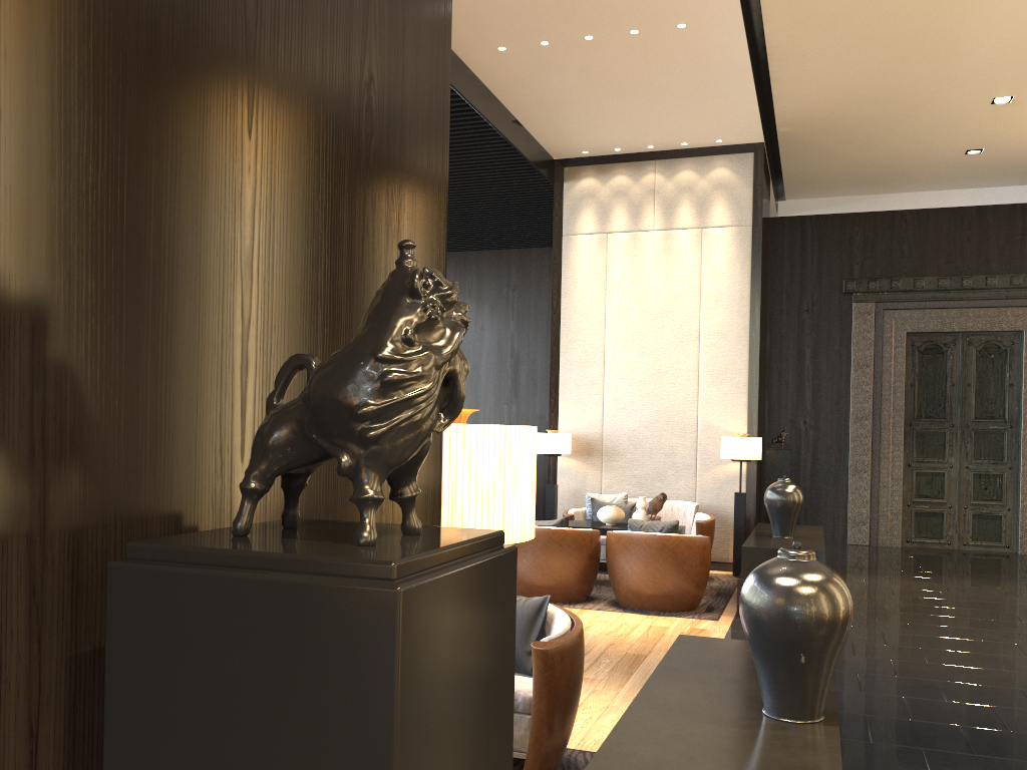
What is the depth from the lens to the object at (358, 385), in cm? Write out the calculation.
Edges: (412, 242), (234, 535)
Real span across the view ≈ 27.7 cm
Span in the image = √((412 − 234)² + (535 − 242)²) = 343 px
Focal length ≈ 890 px
Distance = focal length × real span ÷ span in the image = 890 × 27.7 ÷ 343 = 71.9 cm
